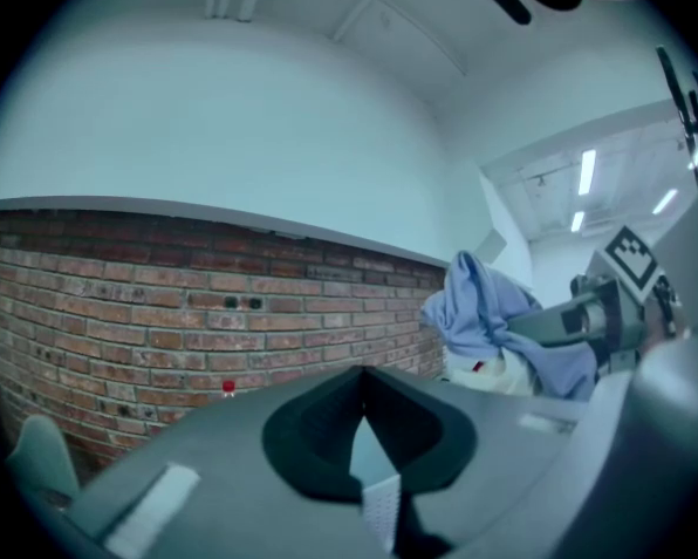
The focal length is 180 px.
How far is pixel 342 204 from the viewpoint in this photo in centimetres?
54.9

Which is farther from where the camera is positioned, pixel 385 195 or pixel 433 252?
pixel 433 252

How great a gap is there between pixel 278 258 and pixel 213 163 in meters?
0.335

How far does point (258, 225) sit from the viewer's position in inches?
18.78

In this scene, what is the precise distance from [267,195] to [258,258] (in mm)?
198

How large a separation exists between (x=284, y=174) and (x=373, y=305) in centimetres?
57.8

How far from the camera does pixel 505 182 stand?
2.040m

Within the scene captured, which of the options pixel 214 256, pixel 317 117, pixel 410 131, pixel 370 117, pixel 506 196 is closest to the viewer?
pixel 214 256

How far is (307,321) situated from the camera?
0.584m

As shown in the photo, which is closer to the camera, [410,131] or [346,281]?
[346,281]

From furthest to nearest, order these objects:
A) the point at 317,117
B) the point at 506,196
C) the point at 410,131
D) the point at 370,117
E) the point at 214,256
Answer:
1. the point at 506,196
2. the point at 410,131
3. the point at 370,117
4. the point at 317,117
5. the point at 214,256

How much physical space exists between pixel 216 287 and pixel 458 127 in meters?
1.892

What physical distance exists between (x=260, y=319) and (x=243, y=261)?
18.3cm

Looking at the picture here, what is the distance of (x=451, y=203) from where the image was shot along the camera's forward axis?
3.280 ft

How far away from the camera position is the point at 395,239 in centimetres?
65.8

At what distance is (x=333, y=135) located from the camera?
0.564 m

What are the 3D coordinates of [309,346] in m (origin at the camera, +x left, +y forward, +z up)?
(0.135, 0.576, -0.227)

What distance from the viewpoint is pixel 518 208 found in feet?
8.631

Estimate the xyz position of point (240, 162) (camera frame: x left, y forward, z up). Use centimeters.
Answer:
(30.0, 39.3, 31.8)

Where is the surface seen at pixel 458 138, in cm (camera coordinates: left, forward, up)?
(-85.4, 103.4, 112.9)

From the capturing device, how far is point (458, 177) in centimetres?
98.3

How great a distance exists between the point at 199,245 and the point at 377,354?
757 mm

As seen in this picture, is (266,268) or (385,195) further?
(385,195)
